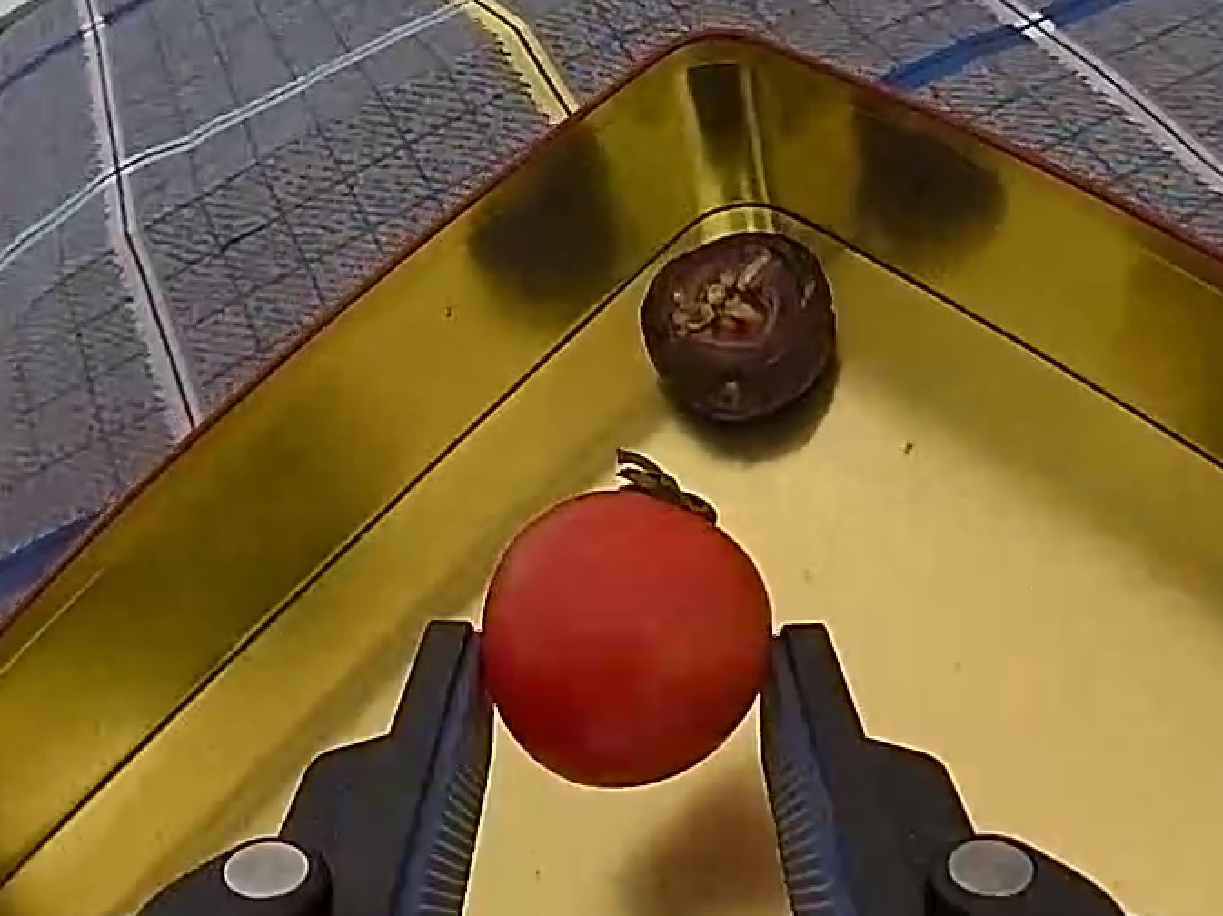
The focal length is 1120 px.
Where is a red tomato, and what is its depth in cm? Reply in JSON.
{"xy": [626, 626], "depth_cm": 10.7}
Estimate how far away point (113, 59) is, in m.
0.33
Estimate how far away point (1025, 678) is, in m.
0.17
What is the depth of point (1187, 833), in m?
0.15
